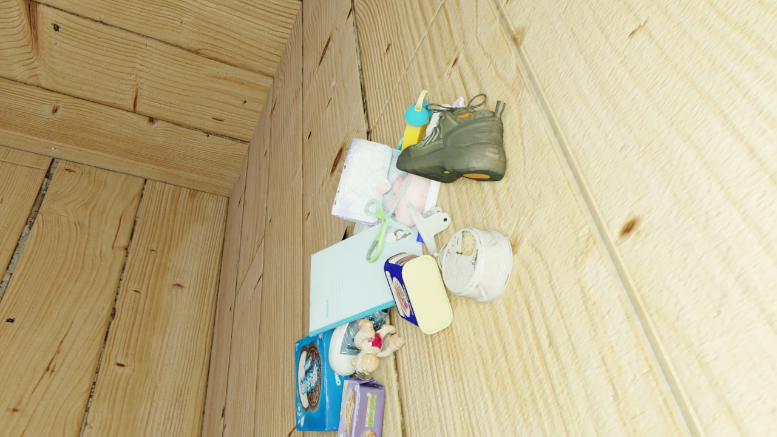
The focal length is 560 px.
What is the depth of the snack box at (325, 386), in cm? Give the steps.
Edges: (321, 332), (323, 430)
Physical span ≈ 20.6 cm
Apparent span = sqrt((323 - 321)^2 + (430 - 332)^2) = 98 px
Depth = focal length * physical span / apparent span = 560 * 20.6 / 98 = 117.7 cm
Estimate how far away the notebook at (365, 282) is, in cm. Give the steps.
Edges: (309, 293), (422, 251)
Physical span ≈ 22.1 cm
Apparent span = sqrt((422 - 309)^2 + (293 - 251)^2) = 121 px
Depth = focal length * physical span / apparent span = 560 * 22.1 / 121 = 102.3 cm
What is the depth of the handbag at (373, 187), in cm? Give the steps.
Edges: (380, 143), (358, 222)
Physical span ≈ 16.2 cm
Apparent span = sqrt((380 - 358)^2 + (222 - 143)^2) = 82 px
Depth = focal length * physical span / apparent span = 560 * 16.2 / 82 = 110.6 cm
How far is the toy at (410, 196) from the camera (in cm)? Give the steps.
Edges: (417, 175), (400, 223)
Physical span ≈ 9.1 cm
Apparent span = sqrt((417 - 400)^2 + (223 - 175)^2) = 51 px
Depth = focal length * physical span / apparent span = 560 * 9.1 / 51 = 99.9 cm
